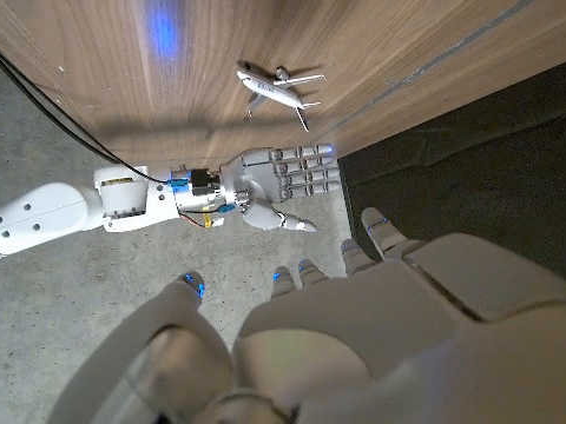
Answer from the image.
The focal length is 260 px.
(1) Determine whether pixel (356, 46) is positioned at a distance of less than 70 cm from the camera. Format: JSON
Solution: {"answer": true}
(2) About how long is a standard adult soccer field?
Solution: It is usually about 100 to 110 metres long.
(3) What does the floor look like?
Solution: The floor is grey and looks like concrete.
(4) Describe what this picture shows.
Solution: Two robotic hands are in view, one large in the foreground and one on a white arm beside a wood-grain surface with a small toy airplane on it.
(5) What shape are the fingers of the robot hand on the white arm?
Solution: They are long and thin, with several jointed segments.
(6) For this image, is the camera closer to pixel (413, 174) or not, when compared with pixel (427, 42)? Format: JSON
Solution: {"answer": false}
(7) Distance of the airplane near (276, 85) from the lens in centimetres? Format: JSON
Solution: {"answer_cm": 33.2}
